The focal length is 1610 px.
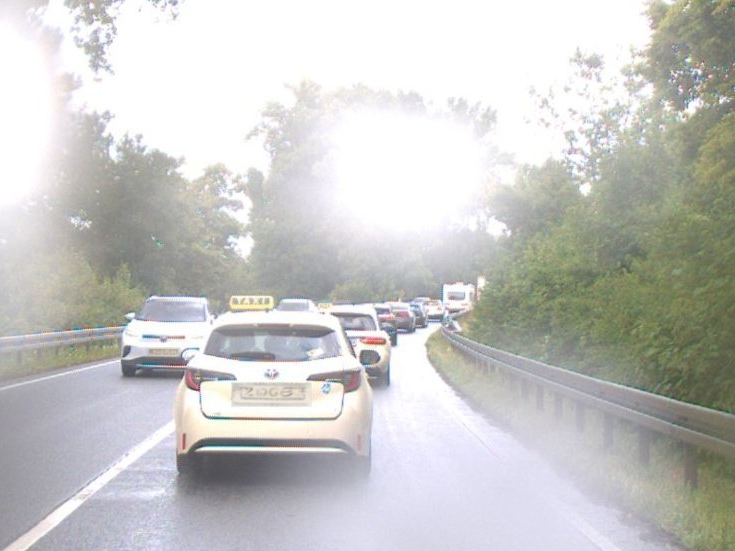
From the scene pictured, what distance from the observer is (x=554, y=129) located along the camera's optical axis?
2283 inches

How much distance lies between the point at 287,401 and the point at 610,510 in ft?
9.21

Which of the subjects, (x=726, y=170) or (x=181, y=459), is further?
(x=726, y=170)

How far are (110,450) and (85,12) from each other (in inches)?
1692

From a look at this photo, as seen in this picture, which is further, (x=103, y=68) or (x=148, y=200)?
(x=148, y=200)

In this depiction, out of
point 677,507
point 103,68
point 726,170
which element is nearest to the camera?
point 677,507

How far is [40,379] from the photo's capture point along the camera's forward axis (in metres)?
30.7

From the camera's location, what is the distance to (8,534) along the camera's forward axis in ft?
34.6

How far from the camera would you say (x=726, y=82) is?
22.6 m

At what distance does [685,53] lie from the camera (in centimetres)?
2109

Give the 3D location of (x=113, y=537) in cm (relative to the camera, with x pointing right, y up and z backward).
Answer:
(-164, -162, -1038)

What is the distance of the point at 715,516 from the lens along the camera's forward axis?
10869 mm

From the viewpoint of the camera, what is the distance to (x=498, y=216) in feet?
232

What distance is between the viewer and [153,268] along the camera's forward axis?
231ft

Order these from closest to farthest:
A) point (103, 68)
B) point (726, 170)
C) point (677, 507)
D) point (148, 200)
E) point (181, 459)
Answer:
point (677, 507) → point (181, 459) → point (726, 170) → point (103, 68) → point (148, 200)

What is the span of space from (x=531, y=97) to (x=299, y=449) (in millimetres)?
47568

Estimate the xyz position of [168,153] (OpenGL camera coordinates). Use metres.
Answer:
(-8.78, 5.11, -71.05)

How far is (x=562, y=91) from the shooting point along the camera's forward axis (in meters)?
57.7

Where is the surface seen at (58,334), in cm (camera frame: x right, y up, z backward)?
(-842, -152, -4377)

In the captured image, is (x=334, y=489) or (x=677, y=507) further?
(x=334, y=489)

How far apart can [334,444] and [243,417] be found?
31.3 inches

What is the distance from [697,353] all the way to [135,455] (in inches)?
262

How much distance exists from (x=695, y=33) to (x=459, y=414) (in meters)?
6.46
